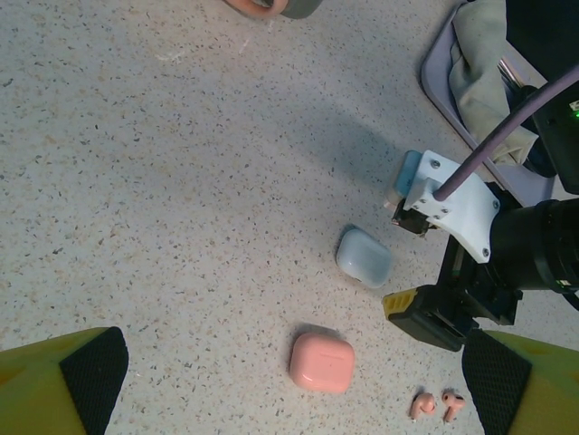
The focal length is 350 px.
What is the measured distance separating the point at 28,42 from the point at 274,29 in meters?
0.213

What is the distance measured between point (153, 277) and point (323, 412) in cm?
18.7

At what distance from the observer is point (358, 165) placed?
0.380 m

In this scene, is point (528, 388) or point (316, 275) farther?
point (316, 275)

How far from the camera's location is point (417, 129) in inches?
17.33

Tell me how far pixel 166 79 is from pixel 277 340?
9.35 inches

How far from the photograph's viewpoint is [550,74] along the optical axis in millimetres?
647

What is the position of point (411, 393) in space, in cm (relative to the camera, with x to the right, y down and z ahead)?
(12.5, 18.1, 35.8)

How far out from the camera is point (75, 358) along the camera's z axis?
0.249 feet

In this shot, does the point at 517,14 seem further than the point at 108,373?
Yes

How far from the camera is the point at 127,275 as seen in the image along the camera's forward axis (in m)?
0.251

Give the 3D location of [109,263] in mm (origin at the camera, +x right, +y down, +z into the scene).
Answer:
(-127, 33, 247)

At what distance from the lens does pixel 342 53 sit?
399 millimetres

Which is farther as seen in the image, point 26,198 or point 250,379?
point 250,379

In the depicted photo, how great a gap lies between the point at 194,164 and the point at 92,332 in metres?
0.218

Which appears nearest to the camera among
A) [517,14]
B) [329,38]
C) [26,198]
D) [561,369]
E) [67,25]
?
[561,369]

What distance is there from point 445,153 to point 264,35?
0.272m

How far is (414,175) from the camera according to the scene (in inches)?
9.14

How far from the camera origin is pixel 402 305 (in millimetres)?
271

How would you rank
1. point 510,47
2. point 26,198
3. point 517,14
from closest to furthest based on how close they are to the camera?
point 26,198, point 517,14, point 510,47

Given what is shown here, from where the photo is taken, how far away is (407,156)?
0.239 m

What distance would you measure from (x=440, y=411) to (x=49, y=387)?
407mm

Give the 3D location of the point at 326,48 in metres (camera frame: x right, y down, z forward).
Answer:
(0.041, -0.186, 0.388)
